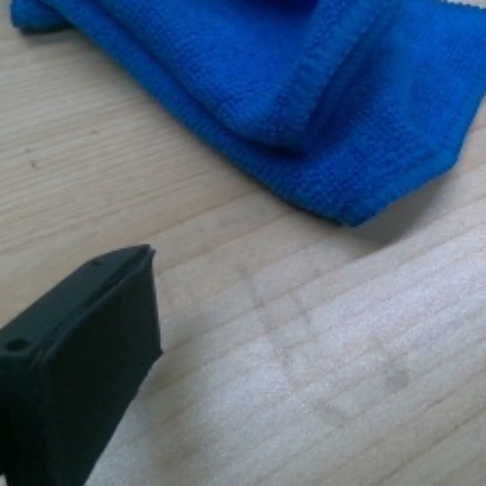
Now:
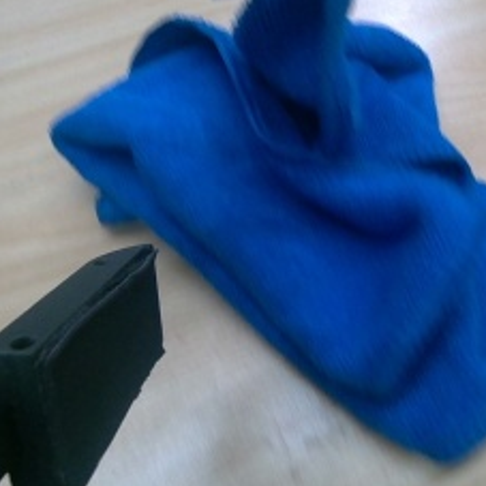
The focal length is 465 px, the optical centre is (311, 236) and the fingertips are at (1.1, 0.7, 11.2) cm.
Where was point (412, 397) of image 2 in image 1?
[330, 155]
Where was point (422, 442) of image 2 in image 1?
[342, 197]
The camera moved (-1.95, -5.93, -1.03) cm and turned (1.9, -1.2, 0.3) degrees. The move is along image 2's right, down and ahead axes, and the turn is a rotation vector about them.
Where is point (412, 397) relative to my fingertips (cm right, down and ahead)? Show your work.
Match in image 1: (330, 155)
Lens distortion: small
Without the rotation = (330, 155) rotated by (-1.9, 1.2, -0.3) degrees = (339, 171)
Disparity in y = 171 − 397 = -226 px
Pixels from centre = 171 − 236 = -65 px
Depth = (focal length × move down − pixels from centre × move ahead) / disparity = (465 × (-5.93) − (-65) × (-1.03)) / (-226) = (-2757.45 − 66.95) / (-226) = -2824.4 / (-226) = 12.5 cm
Right of the camera = (x − centre x) × depth / focal length = (412 − 311) × 12.5 / 465 = 2.7 cm
Down from the camera = (y − centre y) × depth / focal length = (397 − 236) × 12.5 / 465 = 4.3 cm
Offset = (right, down, depth) − fingertips = (2.7, 4.3, 12.5) − (1.1, 0.7, 11.2) = (1.6, 3.6, 1.3) cm
Would the fingertips close on that exact spot? no
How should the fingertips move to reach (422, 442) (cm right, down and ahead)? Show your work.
Match in image 1: (342, 197)
Lens distortion: small
Without the rotation = (342, 197) rotated by (-1.9, 1.2, -0.3) degrees = (352, 212)
Disparity in y = 212 − 442 = -230 px
Pixels from centre = 212 − 236 = -24 px
Depth = (focal length × move down − pixels from centre × move ahead) / disparity = (465 × (-5.93) − (-24) × (-1.03)) / (-230) = (-2757.45 − 24.72) / (-230) = -2782.17 / (-230) = 12.1 cm
Right of the camera = (x − centre x) × depth / focal length = (422 − 311) × 12.1 / 465 = 2.9 cm
Down from the camera = (y − centre y) × depth / focal length = (442 − 236) × 12.1 / 465 = 5.4 cm
Offset = (right, down, depth) − fingertips = (2.9, 5.4, 12.1) − (1.1, 0.7, 11.2) = (1.8, 4.7, 0.9) cm
Would the fingertips close on that exact spot? no
